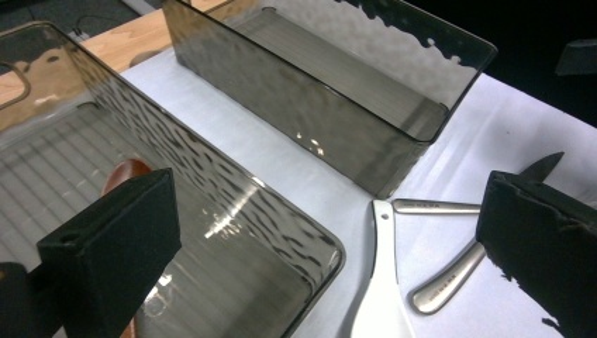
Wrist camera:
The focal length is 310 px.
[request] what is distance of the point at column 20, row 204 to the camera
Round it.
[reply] ~22 cm
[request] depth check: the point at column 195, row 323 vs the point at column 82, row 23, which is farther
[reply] The point at column 82, row 23
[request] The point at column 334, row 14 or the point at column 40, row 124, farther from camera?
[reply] The point at column 334, row 14
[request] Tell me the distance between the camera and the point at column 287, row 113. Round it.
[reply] ~25 cm
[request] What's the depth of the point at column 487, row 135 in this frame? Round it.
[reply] ~31 cm
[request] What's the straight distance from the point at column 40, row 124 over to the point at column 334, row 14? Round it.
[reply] ~30 cm
